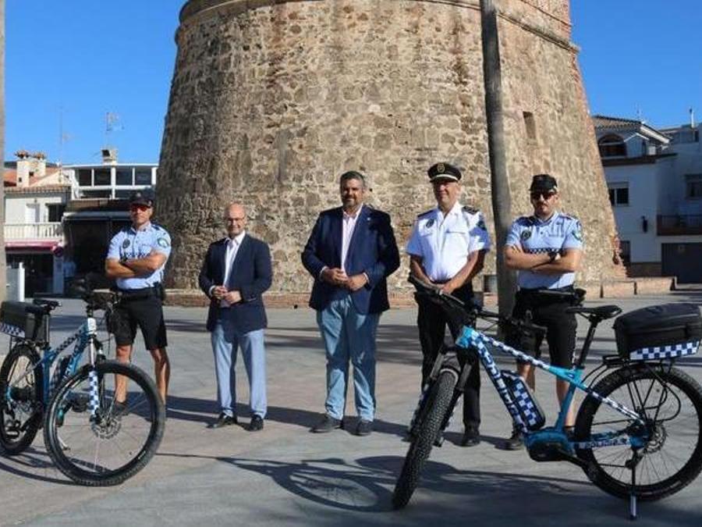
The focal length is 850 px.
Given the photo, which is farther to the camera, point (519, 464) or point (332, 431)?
point (332, 431)

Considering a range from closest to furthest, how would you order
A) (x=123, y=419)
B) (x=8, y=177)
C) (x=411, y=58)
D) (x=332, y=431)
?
(x=123, y=419) < (x=332, y=431) < (x=411, y=58) < (x=8, y=177)

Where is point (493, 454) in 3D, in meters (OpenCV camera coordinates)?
(0.87, 1.17, 5.21)

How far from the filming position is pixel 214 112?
21.4 m

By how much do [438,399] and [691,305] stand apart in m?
1.40

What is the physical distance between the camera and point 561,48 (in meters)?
25.2

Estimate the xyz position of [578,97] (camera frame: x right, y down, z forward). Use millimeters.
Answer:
(6967, -5068, 26143)

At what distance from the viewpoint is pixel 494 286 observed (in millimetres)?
18905

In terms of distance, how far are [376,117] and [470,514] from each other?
661 inches

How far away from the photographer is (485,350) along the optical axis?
4.39 metres

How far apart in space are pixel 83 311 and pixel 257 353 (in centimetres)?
1459

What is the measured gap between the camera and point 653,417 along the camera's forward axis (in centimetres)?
417

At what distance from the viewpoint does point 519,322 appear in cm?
452

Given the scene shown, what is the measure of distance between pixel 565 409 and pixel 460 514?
30.7 inches

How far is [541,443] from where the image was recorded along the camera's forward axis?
4.25 meters

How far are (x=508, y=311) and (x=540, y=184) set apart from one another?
5189 millimetres

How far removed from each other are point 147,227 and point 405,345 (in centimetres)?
584

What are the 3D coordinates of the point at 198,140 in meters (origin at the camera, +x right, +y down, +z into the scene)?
(-3.90, -3.13, 21.75)

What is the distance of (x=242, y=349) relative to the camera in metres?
6.39

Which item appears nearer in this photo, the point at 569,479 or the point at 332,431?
the point at 569,479

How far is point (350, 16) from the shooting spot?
20438 mm

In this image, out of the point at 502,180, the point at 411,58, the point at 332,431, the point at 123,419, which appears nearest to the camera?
the point at 123,419

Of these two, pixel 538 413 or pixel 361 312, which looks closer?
pixel 538 413
